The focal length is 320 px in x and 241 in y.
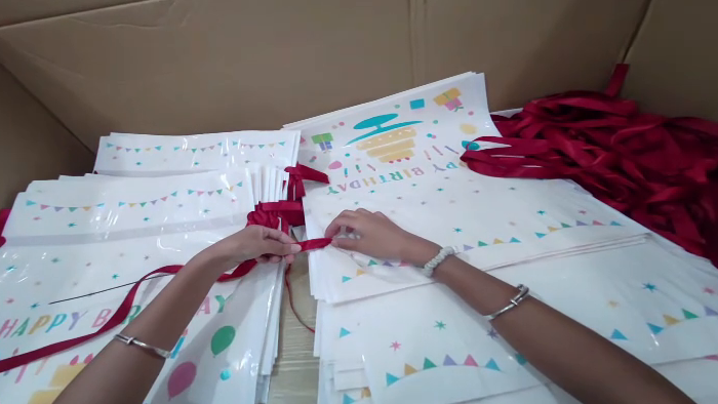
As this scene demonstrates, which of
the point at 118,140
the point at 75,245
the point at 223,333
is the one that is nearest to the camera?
the point at 223,333

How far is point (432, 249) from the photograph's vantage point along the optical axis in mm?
390

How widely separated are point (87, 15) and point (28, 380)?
25.90 inches

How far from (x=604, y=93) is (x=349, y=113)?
0.47 metres

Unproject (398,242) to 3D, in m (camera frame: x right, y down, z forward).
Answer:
(0.046, 0.062, 0.400)

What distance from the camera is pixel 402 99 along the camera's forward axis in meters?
0.60

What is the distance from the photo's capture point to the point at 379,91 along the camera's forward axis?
60.3 centimetres

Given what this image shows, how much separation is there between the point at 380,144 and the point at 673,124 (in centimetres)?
45.1

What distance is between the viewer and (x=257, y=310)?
422 millimetres

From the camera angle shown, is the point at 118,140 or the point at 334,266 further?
the point at 118,140

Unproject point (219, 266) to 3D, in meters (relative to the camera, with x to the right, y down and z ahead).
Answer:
(-0.165, 0.100, 0.381)

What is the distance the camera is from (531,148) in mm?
564

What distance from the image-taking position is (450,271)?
0.37 meters

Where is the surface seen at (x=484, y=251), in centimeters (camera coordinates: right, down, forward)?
(15.4, 7.9, 42.4)

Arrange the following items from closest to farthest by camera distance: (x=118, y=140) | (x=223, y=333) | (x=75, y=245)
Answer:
1. (x=223, y=333)
2. (x=75, y=245)
3. (x=118, y=140)

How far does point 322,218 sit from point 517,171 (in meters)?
0.34

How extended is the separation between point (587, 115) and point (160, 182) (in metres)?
0.77

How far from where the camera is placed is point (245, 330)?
40.3 centimetres

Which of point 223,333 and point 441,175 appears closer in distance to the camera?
point 223,333

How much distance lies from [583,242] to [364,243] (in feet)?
0.87

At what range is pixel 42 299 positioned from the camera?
1.540 feet

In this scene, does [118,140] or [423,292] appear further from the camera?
[118,140]

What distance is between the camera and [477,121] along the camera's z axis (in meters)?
0.65
